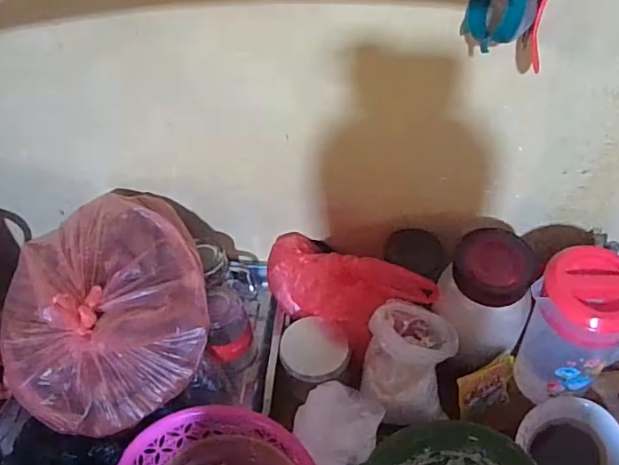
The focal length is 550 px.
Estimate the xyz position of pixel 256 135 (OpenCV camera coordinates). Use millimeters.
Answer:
(-69, -123, 692)

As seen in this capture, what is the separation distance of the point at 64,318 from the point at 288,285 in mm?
305

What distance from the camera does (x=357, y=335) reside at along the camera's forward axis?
2.259ft

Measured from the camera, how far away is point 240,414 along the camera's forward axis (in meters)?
0.67

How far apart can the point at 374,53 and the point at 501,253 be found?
28.8 cm

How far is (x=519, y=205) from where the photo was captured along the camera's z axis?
734 mm

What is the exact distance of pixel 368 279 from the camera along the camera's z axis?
2.178ft

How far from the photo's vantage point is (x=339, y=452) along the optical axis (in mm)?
595

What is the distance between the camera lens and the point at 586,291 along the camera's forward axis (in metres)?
0.56

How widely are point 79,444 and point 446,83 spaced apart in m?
0.62

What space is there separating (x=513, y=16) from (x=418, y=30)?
121 millimetres

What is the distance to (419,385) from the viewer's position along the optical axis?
668 millimetres

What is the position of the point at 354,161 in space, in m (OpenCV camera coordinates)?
(0.057, -0.092, 0.702)

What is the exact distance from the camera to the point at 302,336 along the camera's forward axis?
27.15 inches

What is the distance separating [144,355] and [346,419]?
256 mm

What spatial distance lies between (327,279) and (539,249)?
0.35 metres

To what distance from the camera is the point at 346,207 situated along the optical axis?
77.4cm

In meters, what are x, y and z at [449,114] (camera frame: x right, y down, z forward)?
(0.165, -0.142, 0.632)
